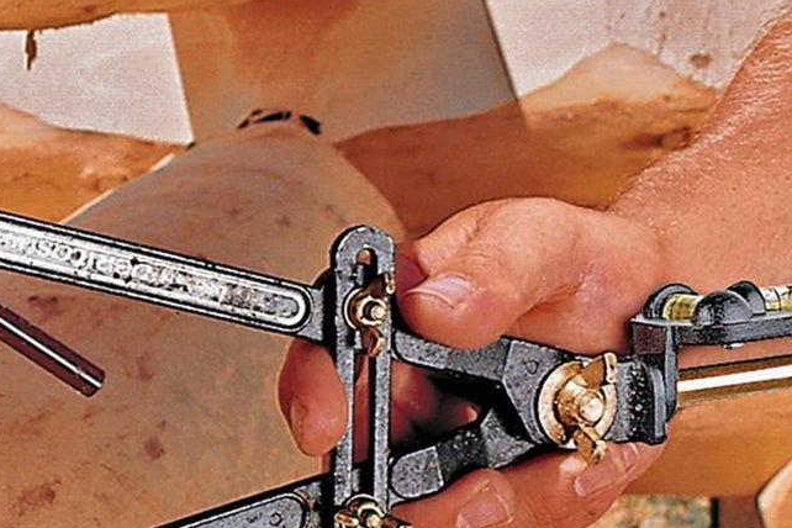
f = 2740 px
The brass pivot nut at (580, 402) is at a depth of 72.0cm.
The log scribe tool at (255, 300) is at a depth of 66.5cm.
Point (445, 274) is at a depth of 70.6cm.
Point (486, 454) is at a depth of 72.8cm.
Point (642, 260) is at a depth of 78.0cm.
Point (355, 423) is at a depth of 72.0cm.
